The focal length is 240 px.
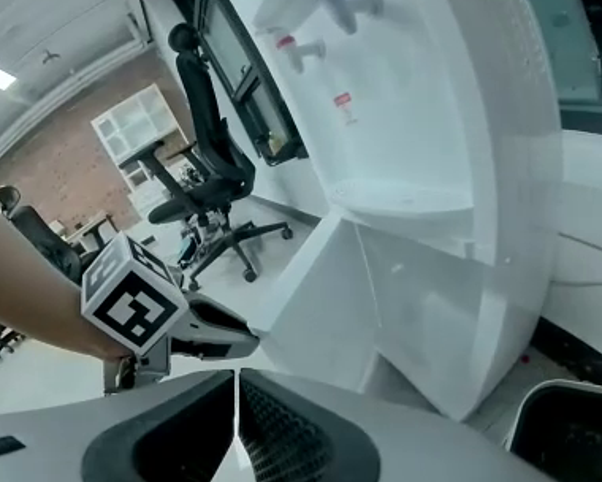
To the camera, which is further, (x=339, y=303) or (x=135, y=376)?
(x=339, y=303)

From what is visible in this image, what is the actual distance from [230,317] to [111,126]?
352.1 cm

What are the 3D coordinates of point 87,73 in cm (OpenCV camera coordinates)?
(-255.1, -224.8, 191.8)

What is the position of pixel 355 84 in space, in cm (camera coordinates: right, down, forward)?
(7.5, -19.1, 27.5)

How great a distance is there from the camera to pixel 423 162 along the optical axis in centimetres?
26.1

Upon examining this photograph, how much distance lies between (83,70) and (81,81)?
156 millimetres

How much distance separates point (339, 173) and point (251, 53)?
5.114 feet

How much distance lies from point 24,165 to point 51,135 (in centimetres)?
64.1

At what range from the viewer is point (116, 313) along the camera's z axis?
144mm

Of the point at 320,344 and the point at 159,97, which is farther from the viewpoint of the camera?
the point at 159,97

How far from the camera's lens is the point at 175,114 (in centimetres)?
268.2

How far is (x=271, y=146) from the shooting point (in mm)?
1628

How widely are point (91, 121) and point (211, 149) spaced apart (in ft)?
9.552

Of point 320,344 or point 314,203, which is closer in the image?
point 320,344

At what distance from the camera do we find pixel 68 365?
3.221ft

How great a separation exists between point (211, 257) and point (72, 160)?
296.1cm

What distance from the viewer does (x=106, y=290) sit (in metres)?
0.138

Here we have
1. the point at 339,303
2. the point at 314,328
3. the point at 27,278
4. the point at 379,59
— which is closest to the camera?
the point at 27,278

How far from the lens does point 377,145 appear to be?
0.309 meters

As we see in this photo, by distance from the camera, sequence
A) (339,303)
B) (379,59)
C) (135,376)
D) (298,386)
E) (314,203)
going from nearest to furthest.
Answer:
(298,386) < (135,376) < (379,59) < (339,303) < (314,203)

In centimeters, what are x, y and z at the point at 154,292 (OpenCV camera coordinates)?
(-11.2, 4.0, 15.9)

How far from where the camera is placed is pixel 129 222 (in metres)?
2.803

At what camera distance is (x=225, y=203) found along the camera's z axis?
3.950 feet
